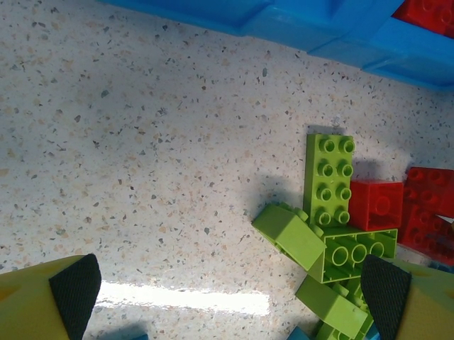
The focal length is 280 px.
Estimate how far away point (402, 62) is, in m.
0.15
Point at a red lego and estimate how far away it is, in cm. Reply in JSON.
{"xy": [376, 201], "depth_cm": 18.6}
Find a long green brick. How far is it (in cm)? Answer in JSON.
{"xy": [328, 173], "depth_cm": 18.2}
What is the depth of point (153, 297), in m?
0.16
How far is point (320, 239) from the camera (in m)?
0.16
